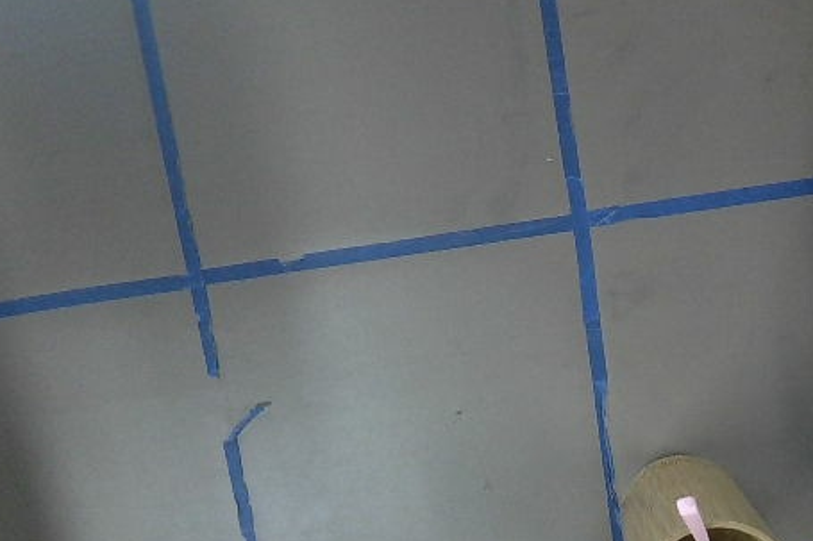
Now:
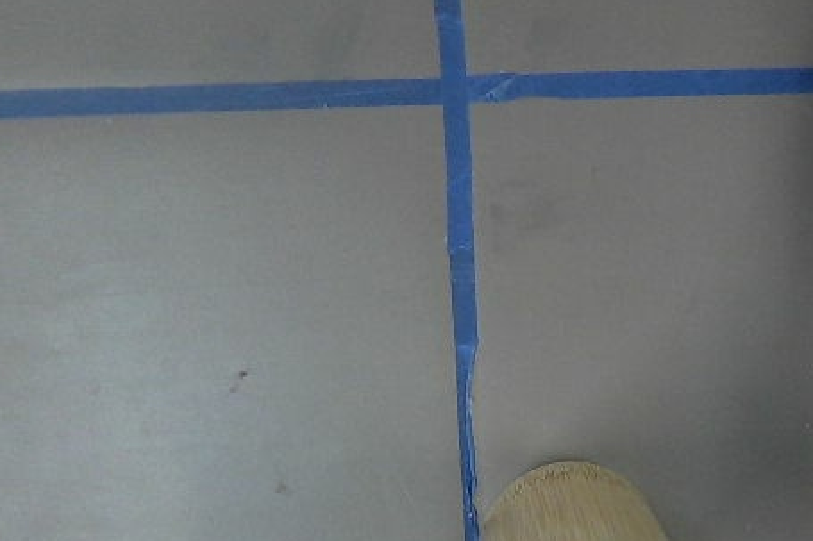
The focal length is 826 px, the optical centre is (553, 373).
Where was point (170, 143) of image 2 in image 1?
[410, 273]
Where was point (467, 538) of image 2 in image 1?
[611, 514]
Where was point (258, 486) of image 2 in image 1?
[471, 486]
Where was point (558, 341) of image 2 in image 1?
[661, 374]
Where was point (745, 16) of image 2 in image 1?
[764, 152]
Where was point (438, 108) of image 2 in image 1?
[571, 233]
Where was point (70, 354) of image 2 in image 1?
[353, 408]
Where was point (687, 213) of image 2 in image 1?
[739, 281]
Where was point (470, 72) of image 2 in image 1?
[589, 208]
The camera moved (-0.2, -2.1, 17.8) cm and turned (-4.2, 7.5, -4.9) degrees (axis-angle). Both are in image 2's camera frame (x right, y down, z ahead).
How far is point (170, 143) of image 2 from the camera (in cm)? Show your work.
Match in image 1: (410, 273)
Lens distortion: small
With the camera's turn undone = (410, 273) rotated by (4.2, -7.5, 4.9) degrees = (305, 189)
Disparity in x = 305 - 170 = 135 px
Pixels from centre = 305 - 553 = -248 px
Depth = (focal length * move right - pixels from centre * move ahead) / disparity = (826 * (-0.2) - (-248) * 17.8) / 135 = (-165.2 - (-4414.4)) / 135 = 4249.2 / 135 = 31.5 cm
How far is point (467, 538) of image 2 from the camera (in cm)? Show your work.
Match in image 1: (611, 514)
Lens distortion: small
With the camera's turn undone = (611, 514) rotated by (4.2, -7.5, 4.9) degrees = (493, 452)
Disparity in y = 452 - 538 = -86 px
Pixels from centre = 452 - 373 = 79 px
Depth = (focal length * move down - pixels from centre * move ahead) / disparity = (826 * (-2.1) - 79 * 17.8) / (-86) = (-1734.6 - 1406.2) / (-86) = -3140.8 / (-86) = 36.5 cm
